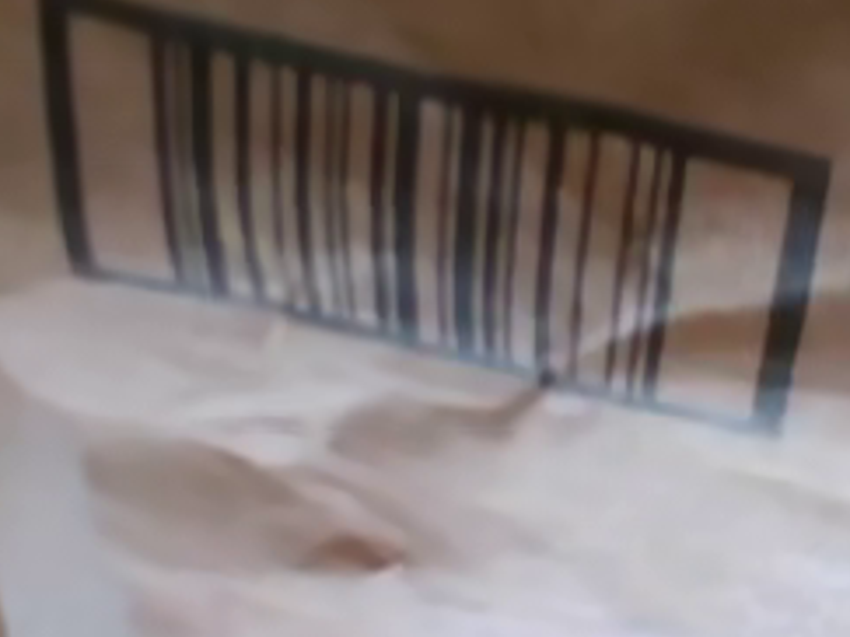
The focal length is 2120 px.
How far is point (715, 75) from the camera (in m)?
0.19
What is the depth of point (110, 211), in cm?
21.5
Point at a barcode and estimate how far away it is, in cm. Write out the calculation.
Pixel: (428, 201)
Edge pixels: (43, 121), (810, 299)
Span in pixels = √((810 - 43)² + (299 - 121)²) = 787 px
True span ≈ 7.7 cm
Depth = focal length × true span / span in pixels = 2120 × 7.7 / 787 = 20.7 cm
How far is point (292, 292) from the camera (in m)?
0.22
